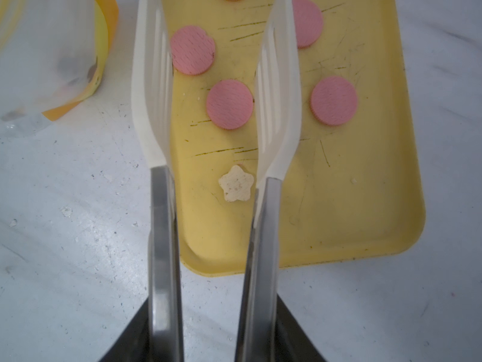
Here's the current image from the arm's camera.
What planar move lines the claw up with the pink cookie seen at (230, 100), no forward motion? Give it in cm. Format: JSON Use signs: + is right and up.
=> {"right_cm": 1.4, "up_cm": 6.7}
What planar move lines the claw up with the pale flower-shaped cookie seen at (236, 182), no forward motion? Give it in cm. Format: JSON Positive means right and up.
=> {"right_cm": 1.9, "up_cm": 0.7}
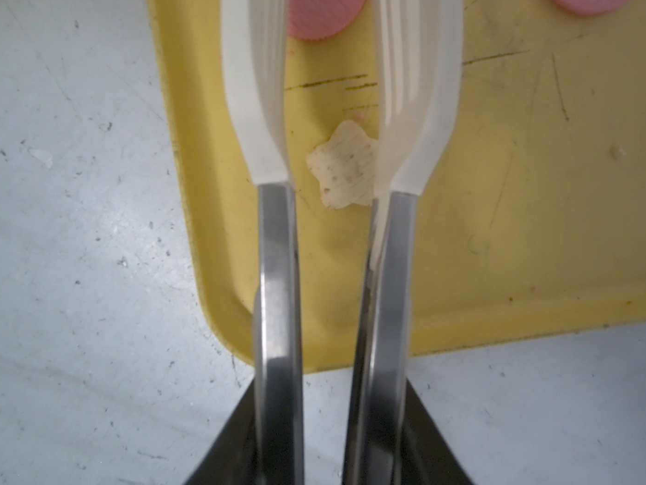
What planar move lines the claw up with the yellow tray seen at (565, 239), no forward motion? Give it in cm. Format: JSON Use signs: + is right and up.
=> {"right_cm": 9.5, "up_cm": 2.1}
